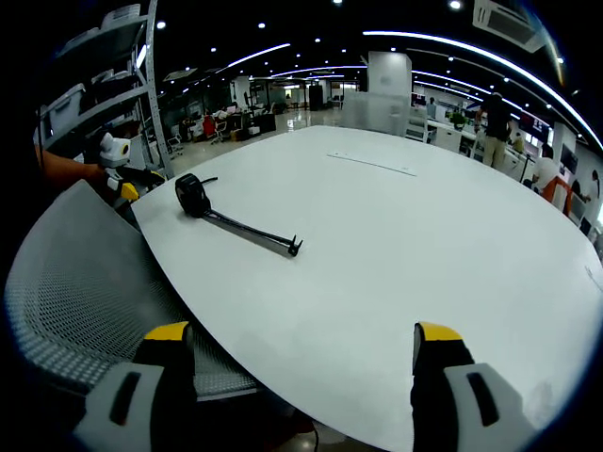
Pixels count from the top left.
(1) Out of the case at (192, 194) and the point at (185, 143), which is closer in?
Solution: The case at (192, 194).
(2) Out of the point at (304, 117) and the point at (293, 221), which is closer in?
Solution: The point at (293, 221).
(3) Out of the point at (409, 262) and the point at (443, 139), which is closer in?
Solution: The point at (409, 262).
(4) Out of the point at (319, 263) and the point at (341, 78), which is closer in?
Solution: The point at (319, 263).
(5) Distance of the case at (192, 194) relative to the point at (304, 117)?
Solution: Approx. 5.52 metres.
